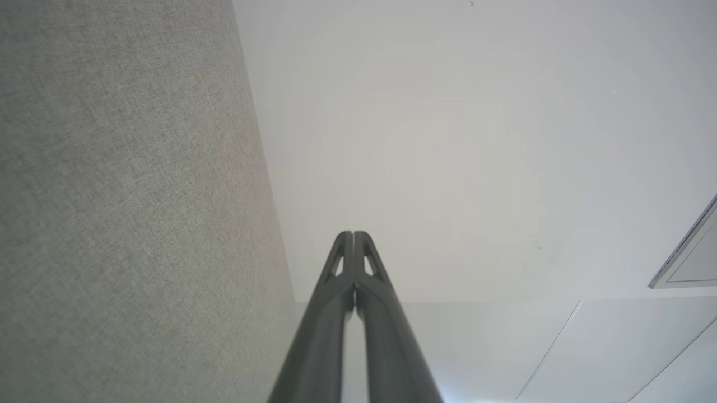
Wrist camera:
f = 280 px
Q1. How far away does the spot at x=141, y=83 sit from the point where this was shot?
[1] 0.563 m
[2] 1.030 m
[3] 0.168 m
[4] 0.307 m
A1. 3

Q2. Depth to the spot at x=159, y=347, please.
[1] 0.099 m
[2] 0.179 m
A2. 2

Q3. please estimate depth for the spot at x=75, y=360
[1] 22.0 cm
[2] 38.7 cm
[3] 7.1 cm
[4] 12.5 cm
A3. 4

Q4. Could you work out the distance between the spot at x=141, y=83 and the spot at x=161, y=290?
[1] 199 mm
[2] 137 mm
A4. 2

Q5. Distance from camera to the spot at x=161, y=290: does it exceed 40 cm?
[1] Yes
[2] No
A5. 2

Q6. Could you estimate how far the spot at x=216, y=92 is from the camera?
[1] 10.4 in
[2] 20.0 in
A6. 1

